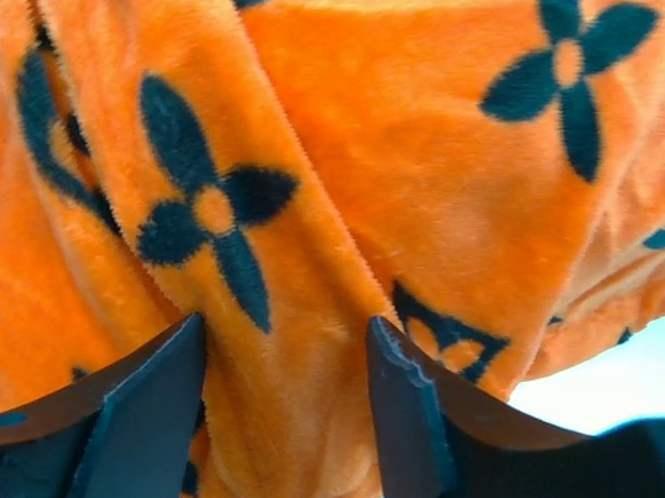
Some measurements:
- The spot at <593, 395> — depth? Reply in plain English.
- The spot at <593, 395> has a depth from the camera of 29.2 centimetres.
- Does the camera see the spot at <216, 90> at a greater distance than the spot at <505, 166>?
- no
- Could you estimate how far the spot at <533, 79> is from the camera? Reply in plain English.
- Relative to the camera, the spot at <533, 79> sits at a depth of 14.7 centimetres.
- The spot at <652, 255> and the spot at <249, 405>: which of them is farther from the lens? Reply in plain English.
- In this photo, of the spot at <652, 255> and the spot at <249, 405>, the more distant one is the spot at <652, 255>.
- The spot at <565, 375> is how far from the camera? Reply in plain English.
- From the viewpoint of this photo, the spot at <565, 375> is 29.5 centimetres away.
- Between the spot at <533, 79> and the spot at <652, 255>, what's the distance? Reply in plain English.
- The spot at <533, 79> and the spot at <652, 255> are 13.3 centimetres apart.
